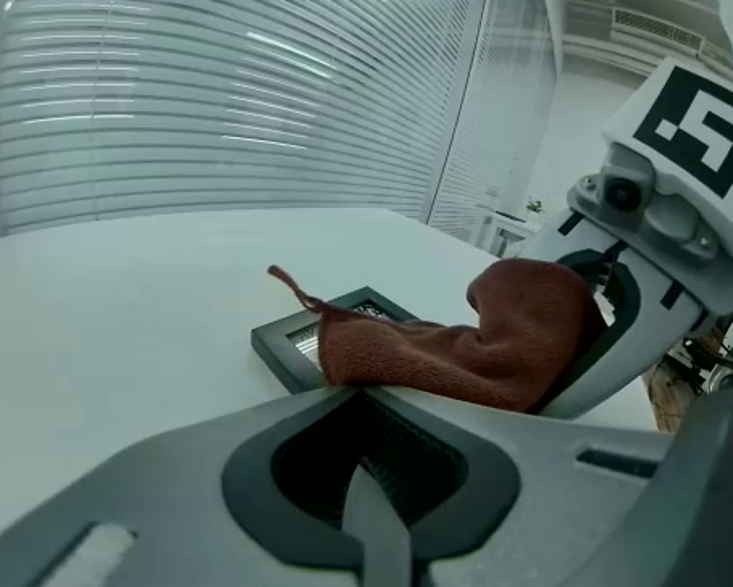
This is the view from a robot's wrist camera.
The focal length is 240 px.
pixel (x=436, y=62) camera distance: 49.1 centimetres
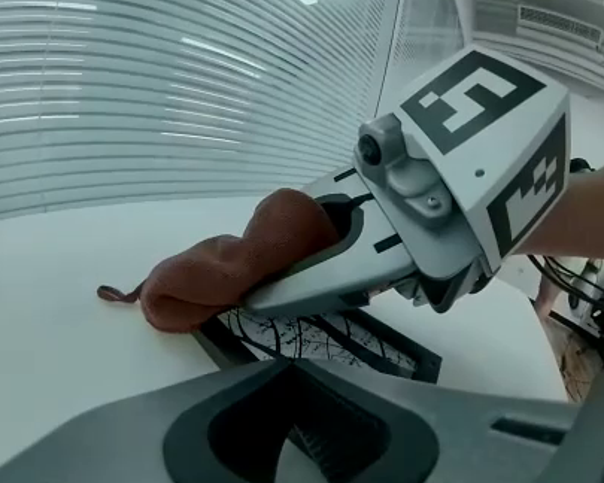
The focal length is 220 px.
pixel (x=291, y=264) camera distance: 14.6 centimetres
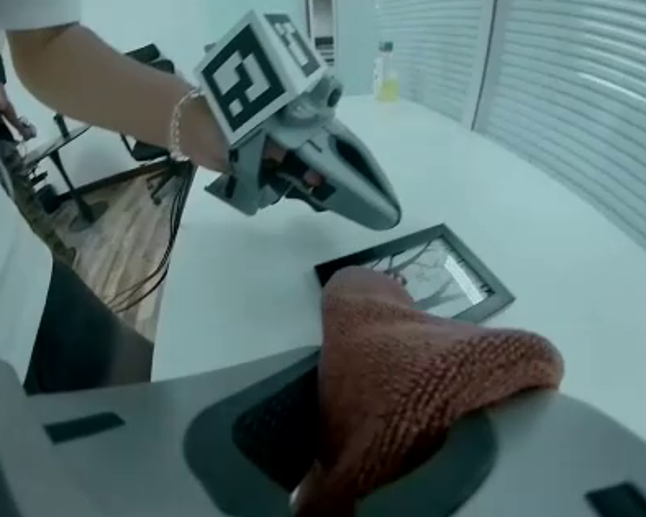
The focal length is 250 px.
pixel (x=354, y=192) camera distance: 17.5 centimetres
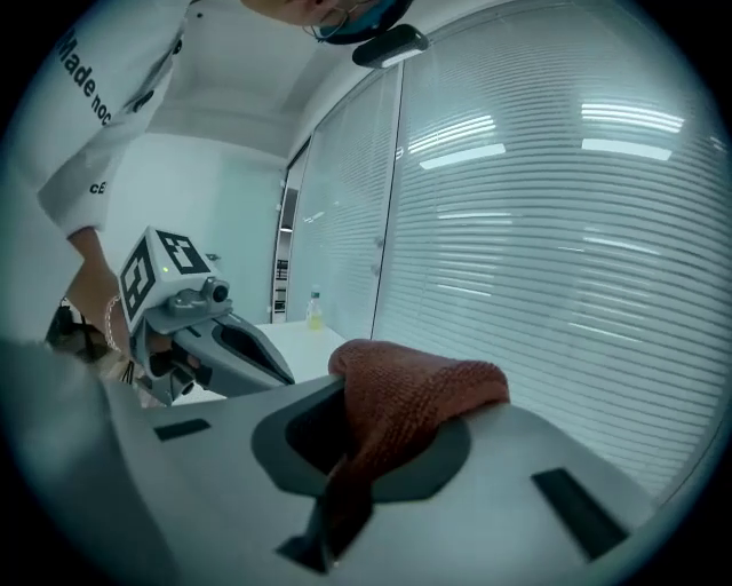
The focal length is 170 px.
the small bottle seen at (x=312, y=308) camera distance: 79.3 centimetres
